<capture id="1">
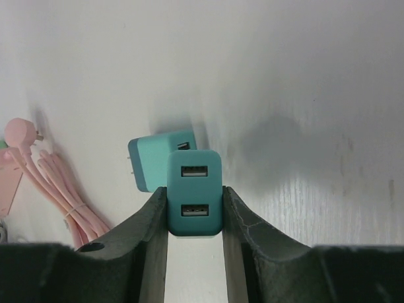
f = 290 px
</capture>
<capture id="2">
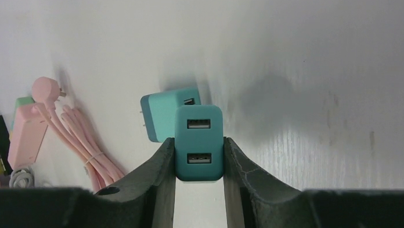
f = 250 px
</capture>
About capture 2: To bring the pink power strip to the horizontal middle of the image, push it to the right.
